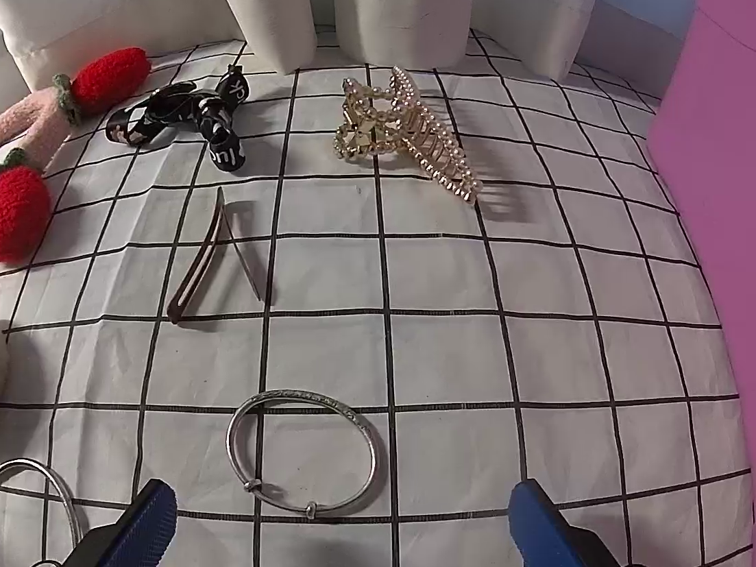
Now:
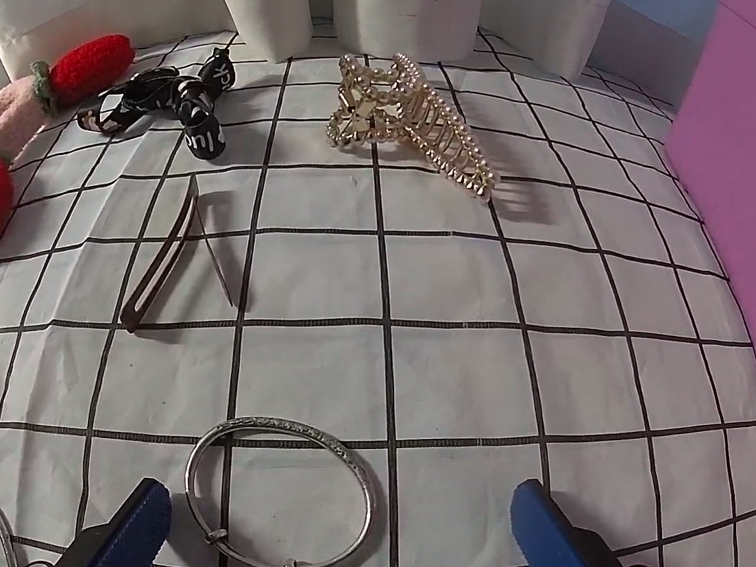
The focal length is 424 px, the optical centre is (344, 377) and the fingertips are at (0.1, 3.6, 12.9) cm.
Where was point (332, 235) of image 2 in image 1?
[341, 239]
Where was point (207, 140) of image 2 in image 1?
[229, 155]
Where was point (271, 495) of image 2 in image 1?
[296, 451]
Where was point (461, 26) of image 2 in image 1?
[453, 36]
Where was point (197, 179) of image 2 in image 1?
[222, 190]
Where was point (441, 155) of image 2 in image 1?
[434, 163]
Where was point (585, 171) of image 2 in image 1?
[566, 172]
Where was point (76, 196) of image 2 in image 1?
[111, 204]
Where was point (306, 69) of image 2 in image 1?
[312, 81]
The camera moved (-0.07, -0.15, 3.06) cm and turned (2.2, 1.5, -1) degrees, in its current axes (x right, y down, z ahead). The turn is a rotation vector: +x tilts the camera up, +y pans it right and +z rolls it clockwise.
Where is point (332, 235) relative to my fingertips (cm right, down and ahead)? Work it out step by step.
In image 1: (341, 239)
Lens distortion: small
Without the rotation = (341, 239) rotated by (-2.2, -1.5, 1) degrees = (332, 257)
Disparity in y = 257 − 235 = 22 px
Pixels from centre = 257 − 377 = -120 px
Depth = (focal length × move down − pixels from centre × move ahead) / disparity = (424 × (-0.15) − (-120) × 3.06) / 22 = (-63.6 − (-367.2)) / 22 = 303.6 / 22 = 13.8 cm
Right of the camera ≈ -0.4 cm
Down from the camera ≈ -4.8 cm
From the fingertips = (right, down, depth) − fingertips = (-0.4, -4.8, 13.8) − (0.1, 3.6, 12.9) = (-0.5, -8.4, 0.9) cm
Would closing now pinch that exact spot? no
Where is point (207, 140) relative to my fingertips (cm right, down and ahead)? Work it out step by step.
In image 1: (229, 155)
Lens distortion: too large to triangulate
Estimated depth ≈ 15.0 cm
Right of the camera ≈ -5.7 cm
Down from the camera ≈ -9.9 cm
From the fingertips = (right, down, depth) − fingertips = (-5.7, -9.9, 15.0) − (0.1, 3.6, 12.9) = (-5.8, -13.5, 2.1) cm
Would closing now pinch that exact spot? no
